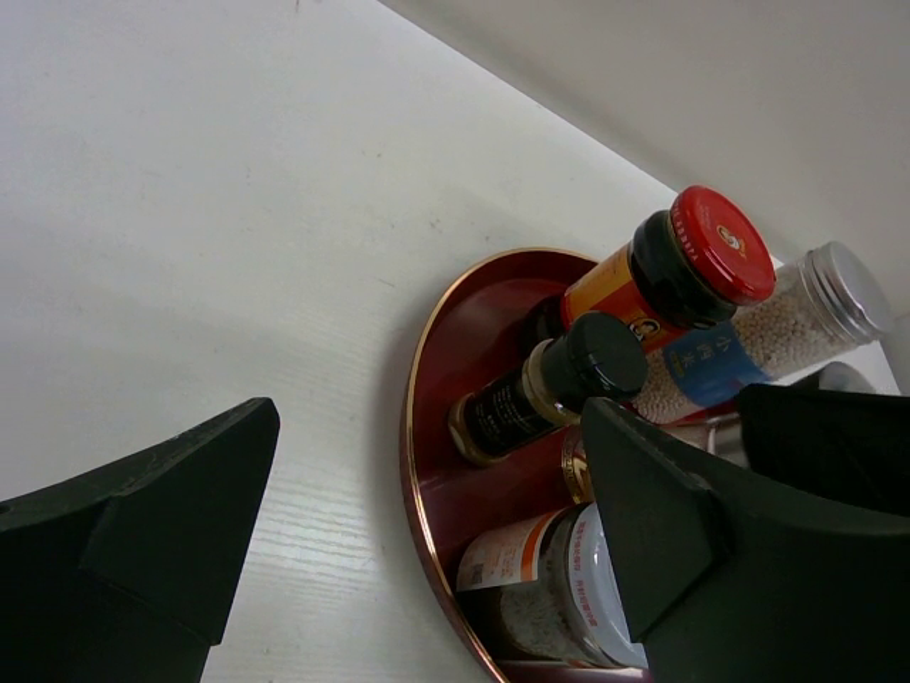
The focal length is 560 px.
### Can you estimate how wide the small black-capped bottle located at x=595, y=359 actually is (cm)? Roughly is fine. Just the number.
3

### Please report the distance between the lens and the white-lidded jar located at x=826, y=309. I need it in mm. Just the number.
287

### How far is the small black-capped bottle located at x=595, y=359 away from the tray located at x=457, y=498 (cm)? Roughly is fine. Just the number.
11

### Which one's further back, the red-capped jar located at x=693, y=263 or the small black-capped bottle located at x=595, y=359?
red-capped jar

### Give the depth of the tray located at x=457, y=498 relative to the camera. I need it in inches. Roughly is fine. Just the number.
11

